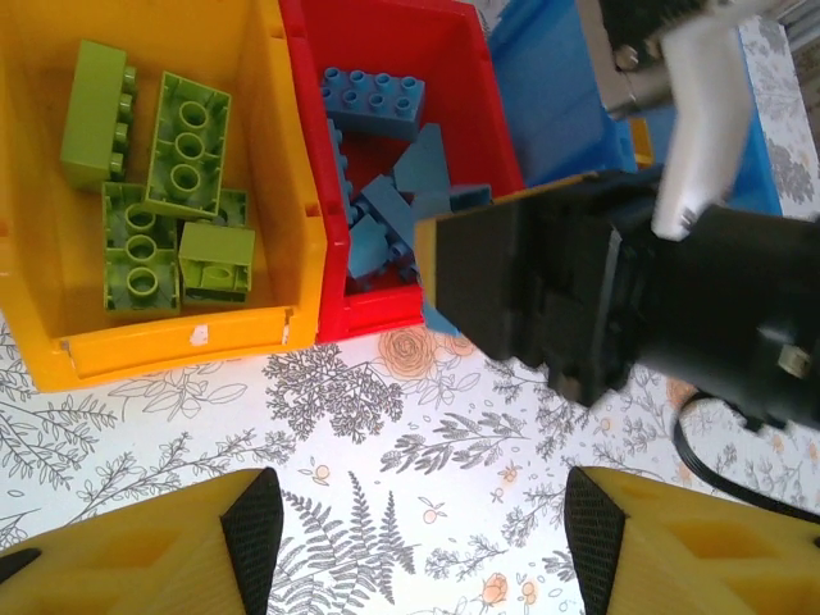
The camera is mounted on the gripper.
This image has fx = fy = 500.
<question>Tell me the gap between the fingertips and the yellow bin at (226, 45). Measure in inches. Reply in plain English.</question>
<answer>From the end effector fingertips to the yellow bin at (226, 45) it is 10.3 in.</answer>
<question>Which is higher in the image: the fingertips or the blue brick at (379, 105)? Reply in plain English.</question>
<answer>The blue brick at (379, 105) is higher in the image.</answer>
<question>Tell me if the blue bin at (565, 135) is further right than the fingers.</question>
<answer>Yes</answer>
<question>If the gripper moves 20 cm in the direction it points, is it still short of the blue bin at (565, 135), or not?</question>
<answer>Yes</answer>
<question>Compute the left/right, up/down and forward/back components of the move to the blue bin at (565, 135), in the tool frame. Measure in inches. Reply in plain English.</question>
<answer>The fingertips will meet the blue bin at (565, 135) after a gripper-frame move of 3.7 in right, 1.3 in up and 10.4 in forward.</answer>
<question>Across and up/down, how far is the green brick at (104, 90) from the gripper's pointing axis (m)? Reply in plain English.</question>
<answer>The sideways and vertical offset from the gripper's axis to the green brick at (104, 90) is 0.149 m left and 0.063 m up.</answer>
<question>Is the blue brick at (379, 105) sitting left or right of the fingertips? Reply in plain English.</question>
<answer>In the photo, the blue brick at (379, 105) is found to the left of the gripper.</answer>
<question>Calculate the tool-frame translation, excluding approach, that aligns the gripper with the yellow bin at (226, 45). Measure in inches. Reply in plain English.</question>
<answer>The sideways and vertical offset from the gripper's axis to the yellow bin at (226, 45) is 4.0 in left and 3.3 in up.</answer>
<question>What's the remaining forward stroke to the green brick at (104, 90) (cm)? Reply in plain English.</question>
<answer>In the pointing direction, the distance still to close between the jaws and the green brick at (104, 90) is 18.6 cm.</answer>
